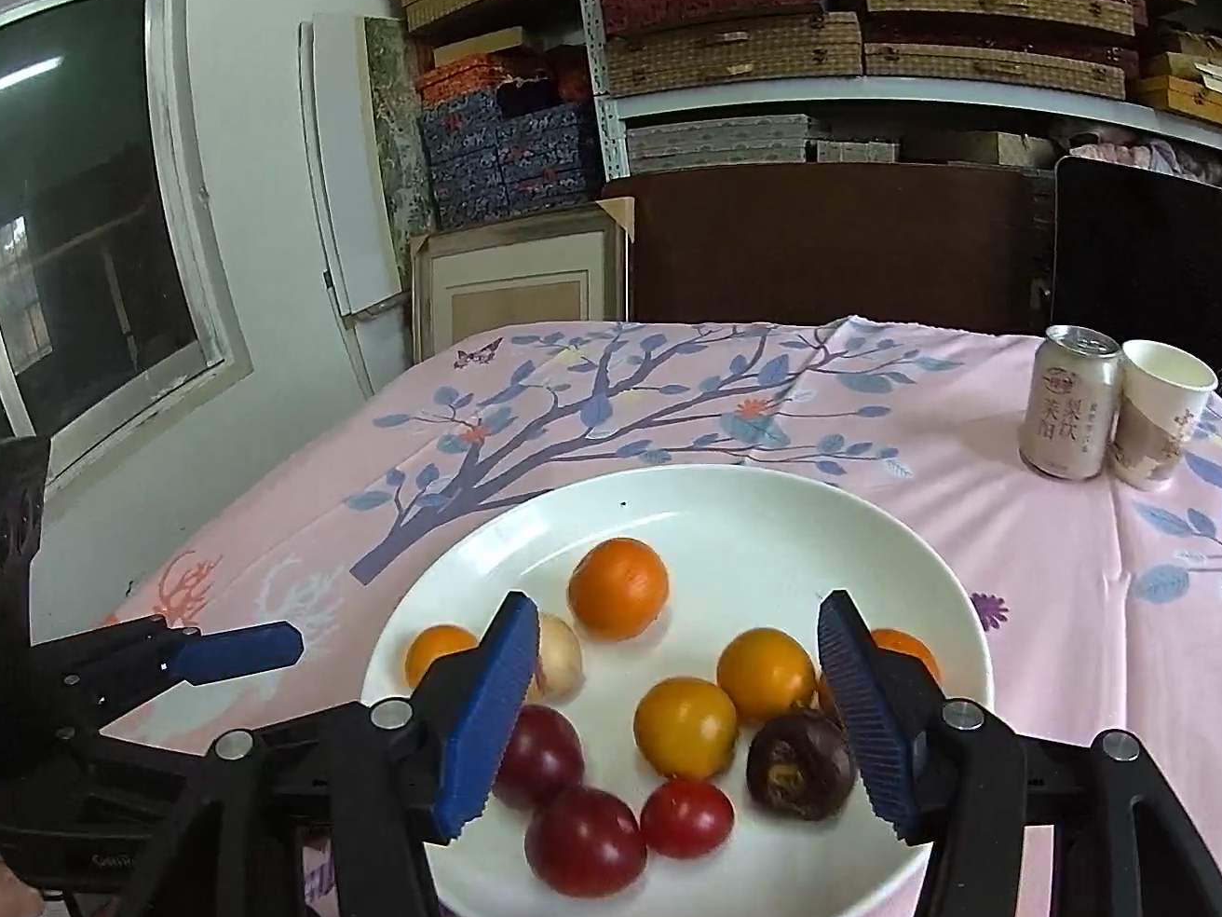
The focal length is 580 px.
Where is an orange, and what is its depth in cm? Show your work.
Location: (617, 589)
Endpoints: (585, 555), (652, 622)
Span in the image = sqrt((652 - 585)**2 + (622 - 555)**2) = 95 px
True span ~ 4.2 cm
Distance from the camera = focal length * true span / span in the image = 580 * 4.2 / 95 = 25.6 cm
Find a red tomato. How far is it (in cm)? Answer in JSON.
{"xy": [685, 816], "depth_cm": 15.4}
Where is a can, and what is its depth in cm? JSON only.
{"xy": [1078, 362], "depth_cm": 28.6}
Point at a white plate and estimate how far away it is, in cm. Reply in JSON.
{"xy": [752, 547], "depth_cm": 29.5}
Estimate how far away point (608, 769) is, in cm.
19.9
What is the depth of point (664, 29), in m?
0.913
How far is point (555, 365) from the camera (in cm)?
56.2
